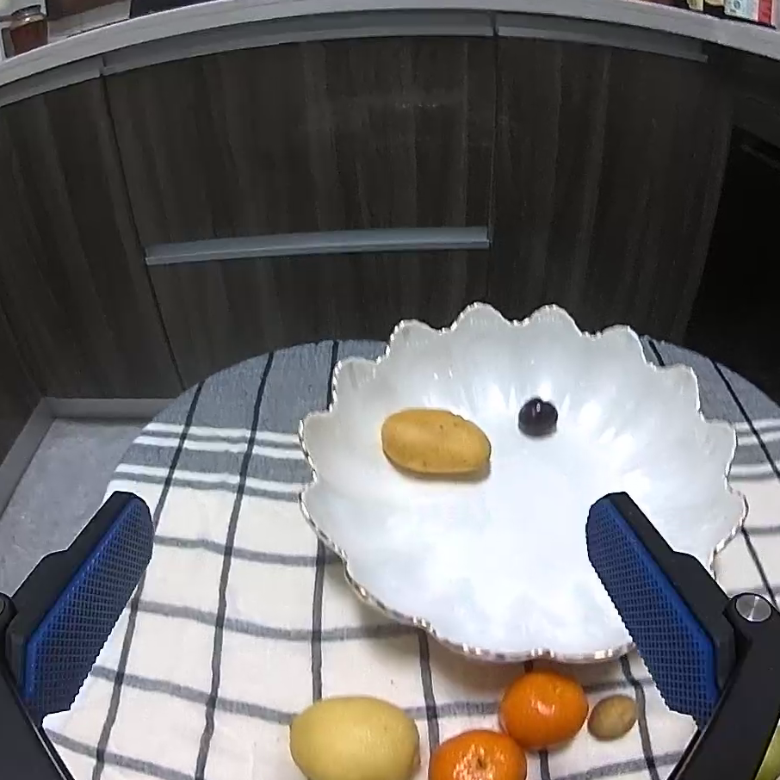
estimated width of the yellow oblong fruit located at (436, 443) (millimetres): 50
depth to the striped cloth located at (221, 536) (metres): 0.337
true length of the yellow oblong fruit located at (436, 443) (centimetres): 7.5
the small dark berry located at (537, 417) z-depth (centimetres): 38.0
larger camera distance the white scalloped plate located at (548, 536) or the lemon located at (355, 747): white scalloped plate
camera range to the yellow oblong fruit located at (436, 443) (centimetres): 34.9
